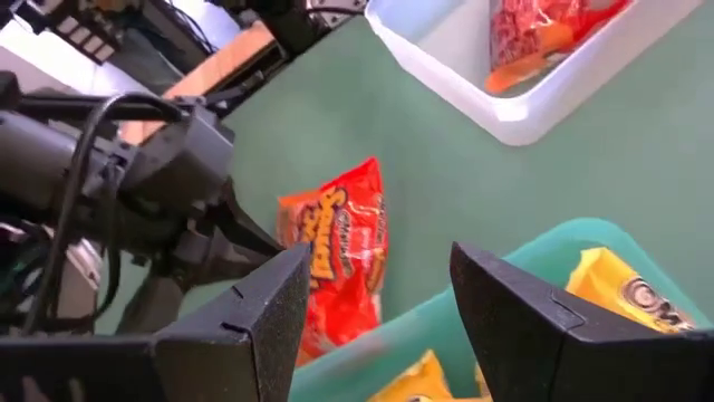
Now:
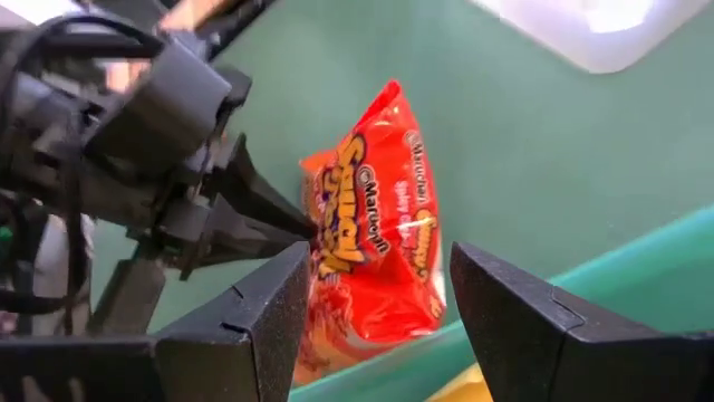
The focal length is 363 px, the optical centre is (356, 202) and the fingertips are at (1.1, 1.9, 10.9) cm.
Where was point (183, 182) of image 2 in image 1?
[188, 217]
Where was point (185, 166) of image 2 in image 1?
[195, 206]
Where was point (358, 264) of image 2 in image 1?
[329, 281]
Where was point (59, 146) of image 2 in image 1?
[97, 191]
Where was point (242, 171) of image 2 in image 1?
[230, 207]
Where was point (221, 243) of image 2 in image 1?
[216, 266]
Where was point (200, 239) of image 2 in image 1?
[202, 262]
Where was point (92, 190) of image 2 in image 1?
[122, 224]
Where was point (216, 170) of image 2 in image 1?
[210, 206]
